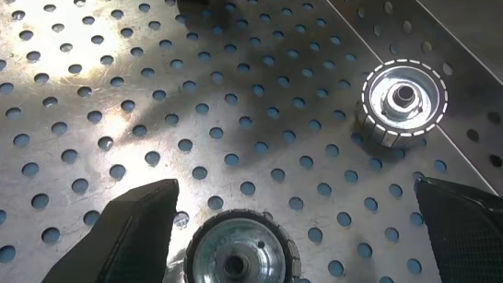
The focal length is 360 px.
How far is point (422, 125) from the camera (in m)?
0.169
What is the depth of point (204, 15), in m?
0.211
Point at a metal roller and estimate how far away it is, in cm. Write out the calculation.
Pixel: (403, 103)
Edge pixels: (385, 146), (419, 61)
Size in the image = √((419 − 385)² + (146 − 61)²) = 92 px
Real size ≈ 4.5 cm
Depth = focal length × real size / size in the image = 360 × 4.5 / 92 = 17.6 cm
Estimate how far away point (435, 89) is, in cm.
17.2
